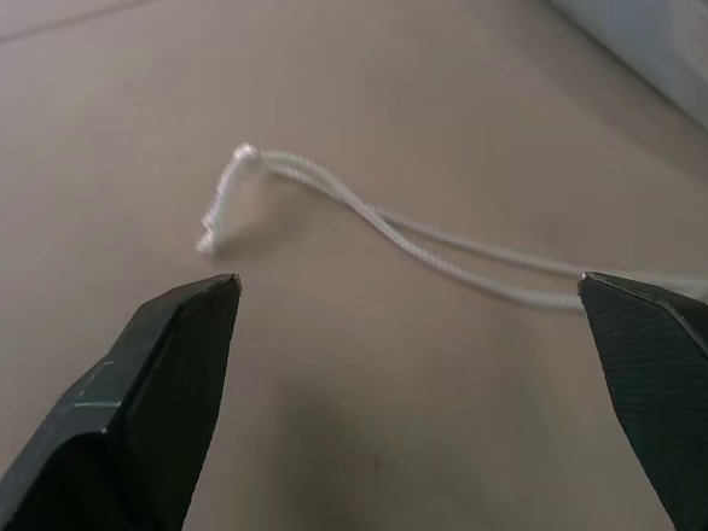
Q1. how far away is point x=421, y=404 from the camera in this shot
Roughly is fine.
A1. 0.11 metres

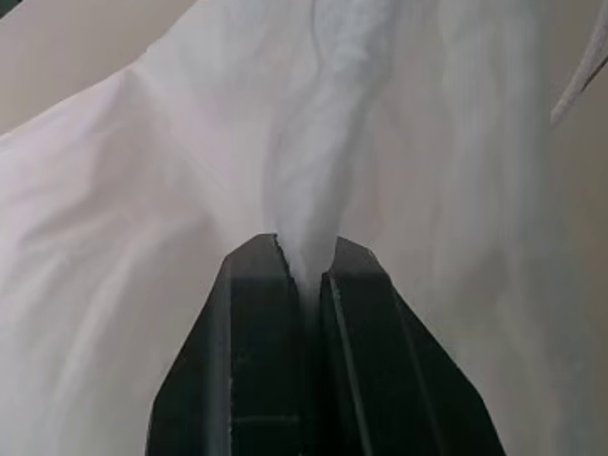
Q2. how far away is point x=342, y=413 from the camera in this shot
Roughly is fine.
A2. 0.06 metres

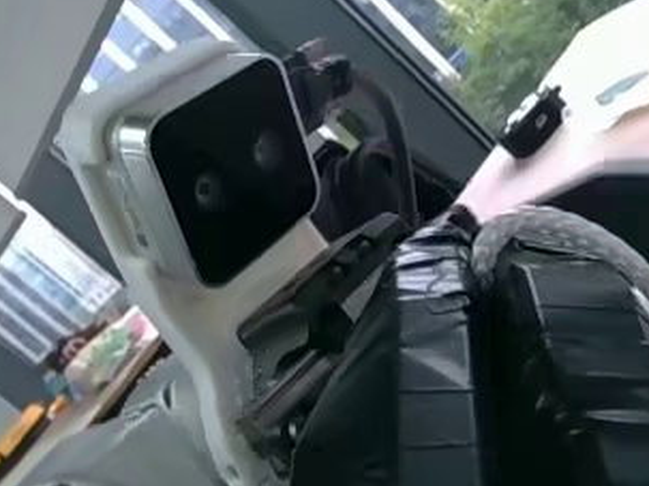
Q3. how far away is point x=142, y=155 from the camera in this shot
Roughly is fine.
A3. 0.18 metres

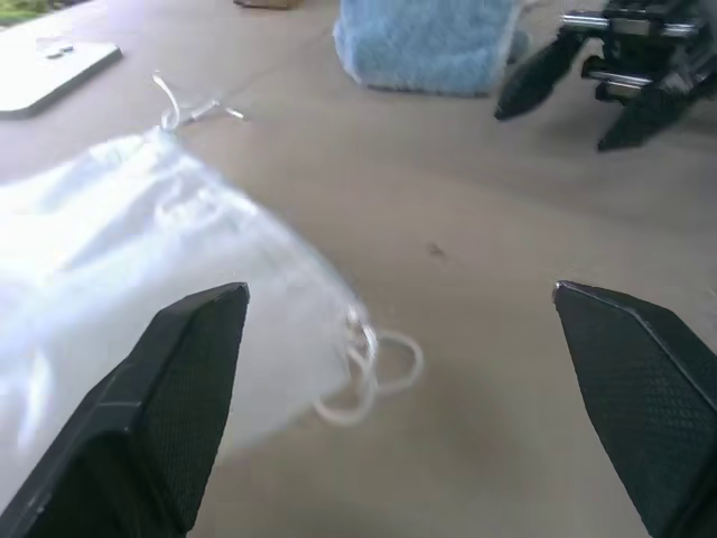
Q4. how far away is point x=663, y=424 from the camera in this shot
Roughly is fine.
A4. 0.07 metres

